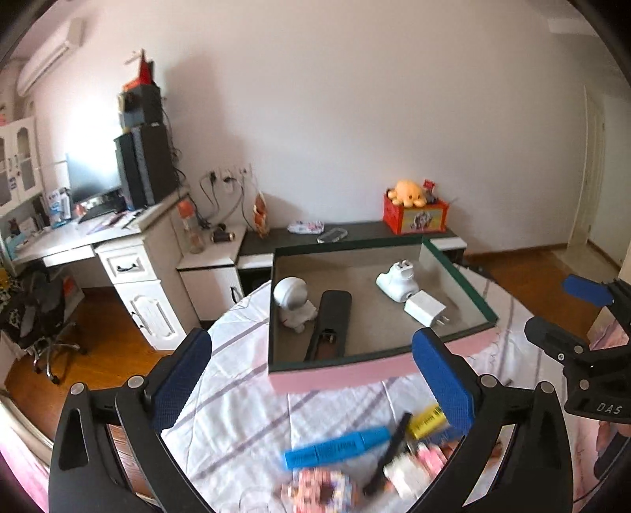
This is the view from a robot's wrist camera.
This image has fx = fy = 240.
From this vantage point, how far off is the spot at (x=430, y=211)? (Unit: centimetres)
Maybe 117.7 cm.
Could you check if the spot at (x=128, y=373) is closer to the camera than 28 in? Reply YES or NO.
NO
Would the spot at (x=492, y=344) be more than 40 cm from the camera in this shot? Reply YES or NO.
NO
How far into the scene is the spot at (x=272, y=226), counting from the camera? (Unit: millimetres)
Roughly 1371 mm from the viewpoint.
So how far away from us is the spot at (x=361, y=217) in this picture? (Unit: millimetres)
1394 mm from the camera.
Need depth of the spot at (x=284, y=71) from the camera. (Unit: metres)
0.951 m, roughly.
